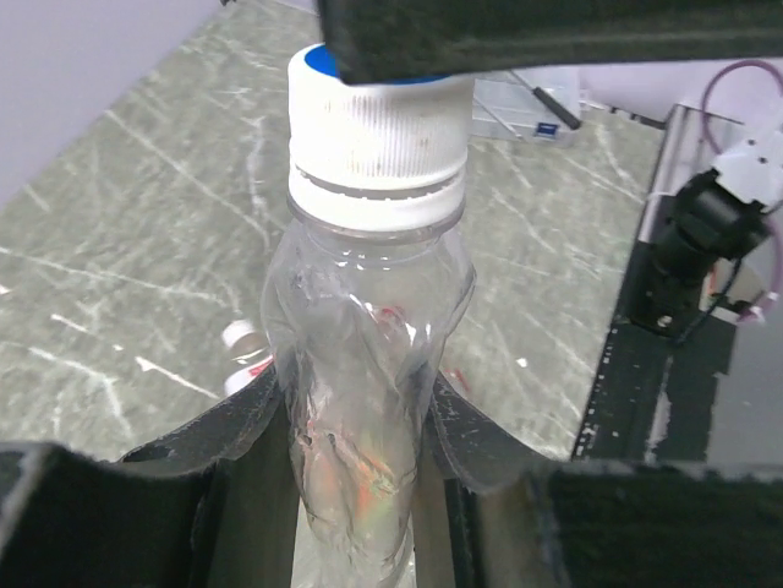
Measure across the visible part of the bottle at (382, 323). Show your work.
Actual size ~ 3.7 cm
Edges: (262, 309), (450, 331)
Apparent size = sqrt((450 - 262)**2 + (331 - 309)**2) = 189 px
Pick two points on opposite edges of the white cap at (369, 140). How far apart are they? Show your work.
Actual size ~ 2.7 cm
Edges: (292, 132), (466, 150)
Apparent size = sqrt((466 - 292)**2 + (150 - 132)**2) = 175 px
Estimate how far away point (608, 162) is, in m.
0.701
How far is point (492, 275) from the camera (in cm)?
60.3
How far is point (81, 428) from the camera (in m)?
0.500
